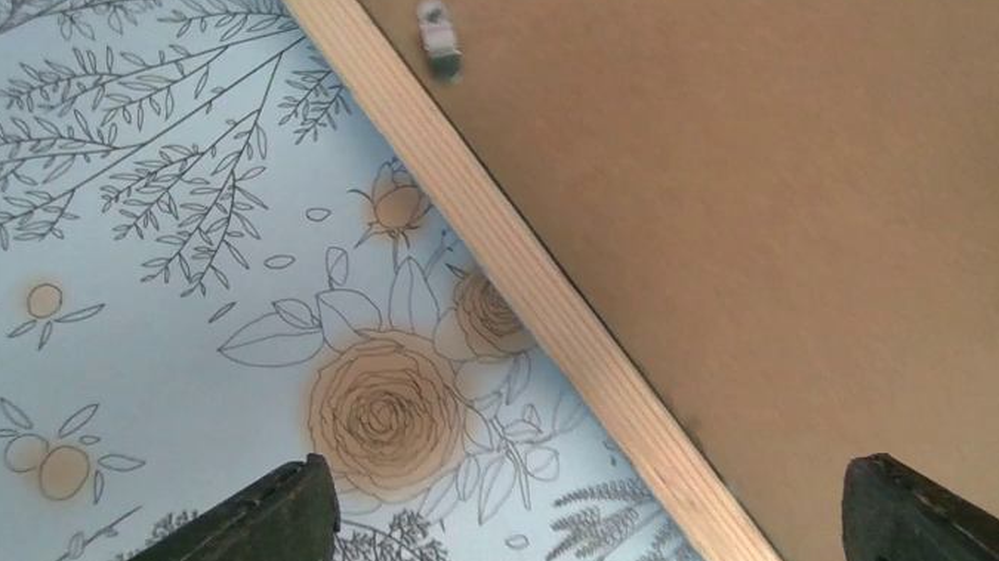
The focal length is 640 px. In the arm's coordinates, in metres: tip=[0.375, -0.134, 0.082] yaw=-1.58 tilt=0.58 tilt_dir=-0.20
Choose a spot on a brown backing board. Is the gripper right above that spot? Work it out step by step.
Brown backing board: pixel (826, 122)
Spot straight below the gripper: (554, 430)
Error right in the picture: about 0.074 m
Error up in the picture: about 0.081 m
Picture right, in the arm's axes = (cos(yaw), sin(yaw)) = (cos(-1.58), sin(-1.58)) = (-0.009, -1.000)
Picture up, in the arm's axes = (-sin(yaw), cos(yaw)) = (1.000, -0.009)
Move = error right * picture right + error up * picture up = 0.074 * (-0.009, -1.000) + 0.081 * (1.000, -0.009) = (0.080, -0.075) m
Goal = tip + move = (0.375, -0.134) + (0.080, -0.075) = (0.455, -0.209) m
Length of the move = sqrt(0.080^2 + (-0.075)^2) = 0.110 m
Lined up (within 0.02 m)? 0.110 >= 0.02, so no
